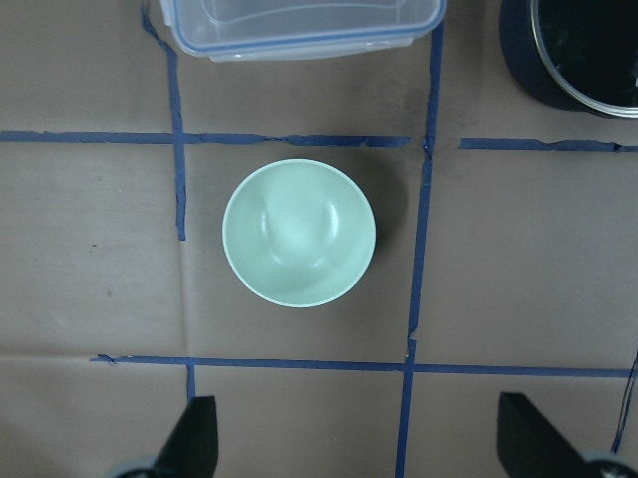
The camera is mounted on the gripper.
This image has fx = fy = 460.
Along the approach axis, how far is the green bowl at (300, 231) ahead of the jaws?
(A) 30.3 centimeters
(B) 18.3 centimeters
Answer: A
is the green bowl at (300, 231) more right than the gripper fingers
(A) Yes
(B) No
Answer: B
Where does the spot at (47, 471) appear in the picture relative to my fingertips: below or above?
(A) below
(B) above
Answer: A
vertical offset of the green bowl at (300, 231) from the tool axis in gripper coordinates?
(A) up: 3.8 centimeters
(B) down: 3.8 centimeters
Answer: A
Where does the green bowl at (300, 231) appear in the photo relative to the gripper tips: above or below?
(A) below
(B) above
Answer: B
